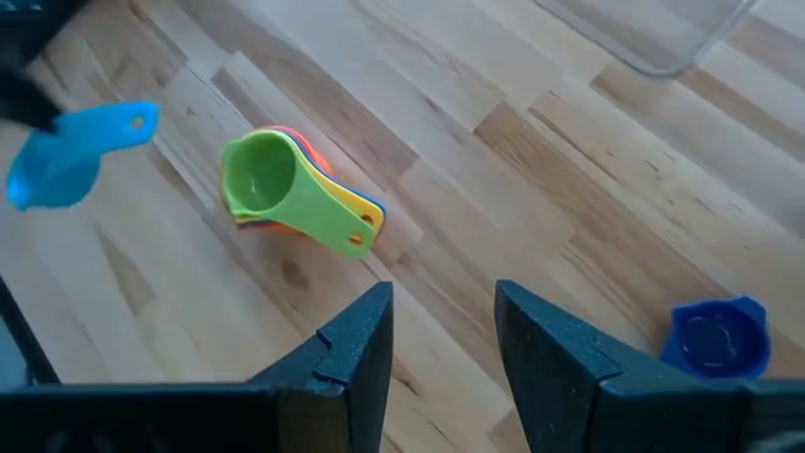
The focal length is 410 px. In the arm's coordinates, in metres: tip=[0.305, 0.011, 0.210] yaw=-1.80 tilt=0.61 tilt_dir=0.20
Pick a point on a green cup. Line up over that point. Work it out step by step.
Green cup: at (271, 189)
Where the gripper would land: (502, 304)
Offset right in the picture ≈ -0.178 m
Offset up in the picture ≈ 0.091 m
Picture right, in the arm's axes = (cos(yaw), sin(yaw)) = (cos(-1.80), sin(-1.80)) = (-0.227, -0.974)
Picture up, in the arm's axes = (-sin(yaw), cos(yaw)) = (0.974, -0.227)
Move = offset right × picture right + offset up × picture up = -0.178 × (-0.227, -0.974) + 0.091 × (0.974, -0.227) = (0.129, 0.153) m
New position = tip + move = (0.305, 0.011) + (0.129, 0.153) = (0.434, 0.164) m
Length of the move = √(0.129² + 0.153²) = 0.200 m
Lined up before moving (within 0.02 m)? 0.200 ≥ 0.02, so no
